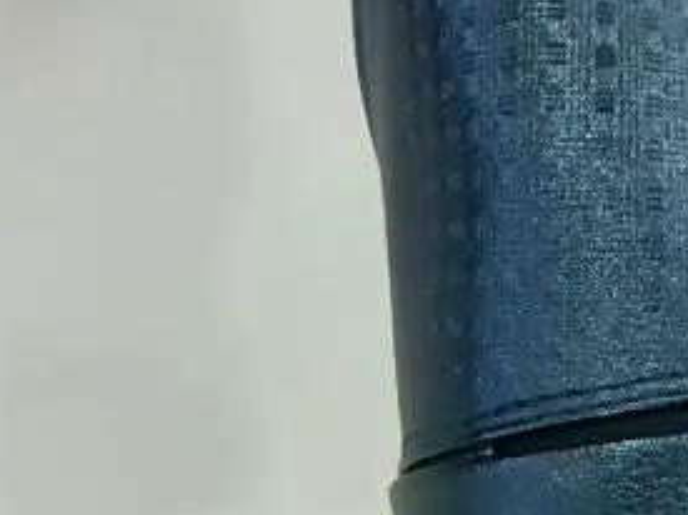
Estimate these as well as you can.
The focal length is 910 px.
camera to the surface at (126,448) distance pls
379 mm.

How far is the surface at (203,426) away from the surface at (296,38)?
160 mm.

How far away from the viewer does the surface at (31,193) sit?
366 mm.

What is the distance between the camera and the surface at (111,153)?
357 mm.

